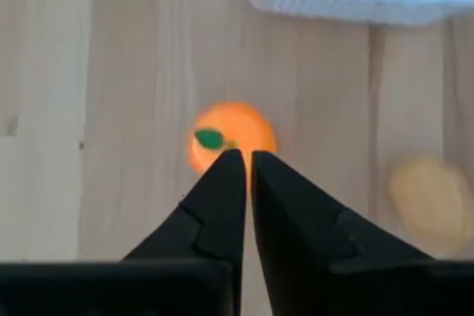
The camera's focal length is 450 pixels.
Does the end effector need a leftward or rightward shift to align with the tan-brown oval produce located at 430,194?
right

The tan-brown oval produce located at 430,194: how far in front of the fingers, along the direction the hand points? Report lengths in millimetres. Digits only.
125

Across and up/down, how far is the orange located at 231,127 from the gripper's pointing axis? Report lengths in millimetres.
right 2, down 46

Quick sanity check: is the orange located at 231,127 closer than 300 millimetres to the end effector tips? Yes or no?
yes

